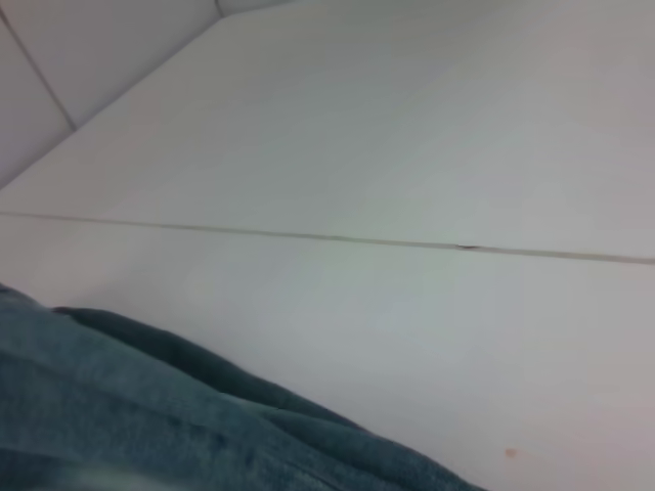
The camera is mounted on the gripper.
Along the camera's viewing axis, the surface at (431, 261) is 43 centimeters out.
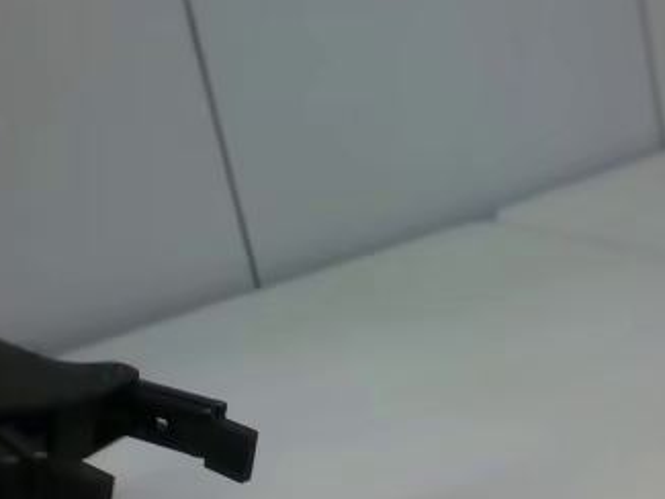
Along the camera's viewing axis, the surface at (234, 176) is 93 centimeters out.
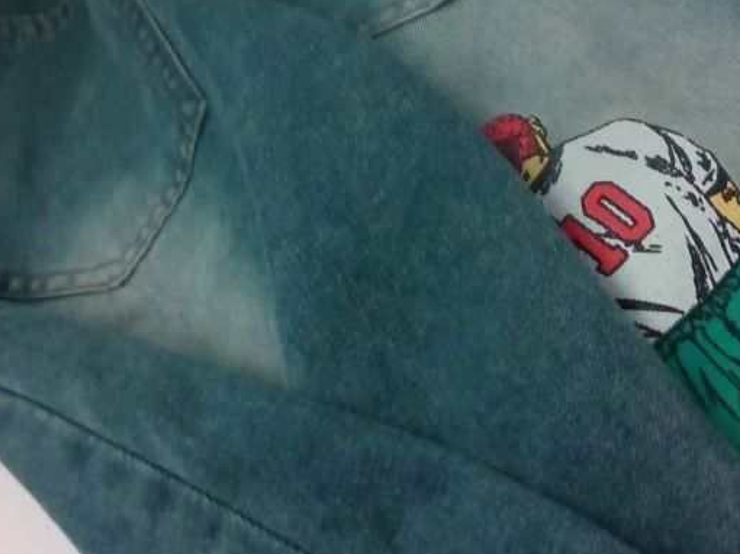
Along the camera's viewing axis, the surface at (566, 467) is 20 centimeters out.
